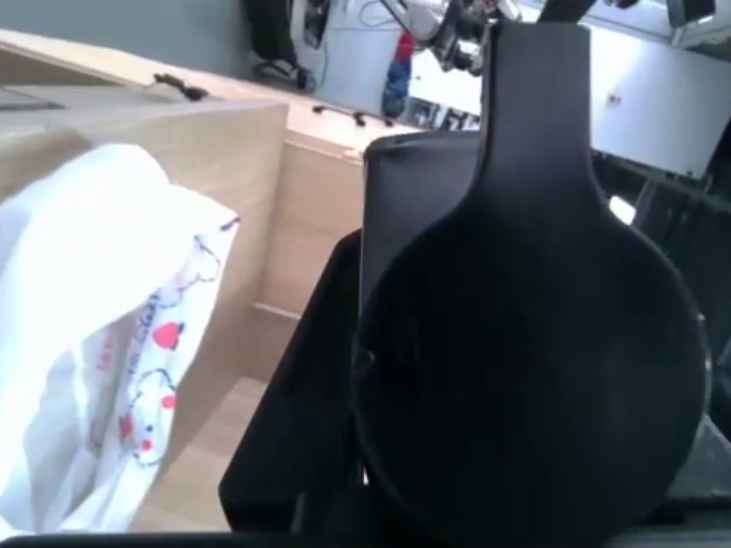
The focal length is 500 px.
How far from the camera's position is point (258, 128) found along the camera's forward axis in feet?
2.075

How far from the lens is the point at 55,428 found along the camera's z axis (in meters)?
0.422

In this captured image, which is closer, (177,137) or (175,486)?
(177,137)

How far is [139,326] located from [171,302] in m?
0.037

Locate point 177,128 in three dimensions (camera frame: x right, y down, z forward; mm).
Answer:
(-167, -131, 459)

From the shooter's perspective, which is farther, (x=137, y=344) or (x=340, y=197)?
(x=340, y=197)

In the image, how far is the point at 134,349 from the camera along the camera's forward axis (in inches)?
18.49

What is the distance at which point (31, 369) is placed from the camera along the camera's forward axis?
31.0cm

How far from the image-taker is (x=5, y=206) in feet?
1.017

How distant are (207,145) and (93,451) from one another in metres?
0.311

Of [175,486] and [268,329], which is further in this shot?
[268,329]

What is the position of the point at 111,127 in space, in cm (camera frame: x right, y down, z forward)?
(-18.4, -10.8, 37.8)

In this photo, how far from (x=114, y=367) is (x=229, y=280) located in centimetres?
24.5

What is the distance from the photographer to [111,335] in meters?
0.463

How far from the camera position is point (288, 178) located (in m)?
0.785

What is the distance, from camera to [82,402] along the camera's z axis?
1.477 feet

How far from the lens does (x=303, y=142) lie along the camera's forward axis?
771 millimetres

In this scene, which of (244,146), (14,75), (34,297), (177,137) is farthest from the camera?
(14,75)

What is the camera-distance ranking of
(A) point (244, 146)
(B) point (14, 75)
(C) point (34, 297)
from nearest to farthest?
(C) point (34, 297) → (A) point (244, 146) → (B) point (14, 75)

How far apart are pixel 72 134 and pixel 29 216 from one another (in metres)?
0.068

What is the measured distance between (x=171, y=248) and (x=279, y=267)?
1.626ft

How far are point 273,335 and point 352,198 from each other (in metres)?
0.265

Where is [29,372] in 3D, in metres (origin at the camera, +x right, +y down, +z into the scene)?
(-0.198, 0.058, 0.310)
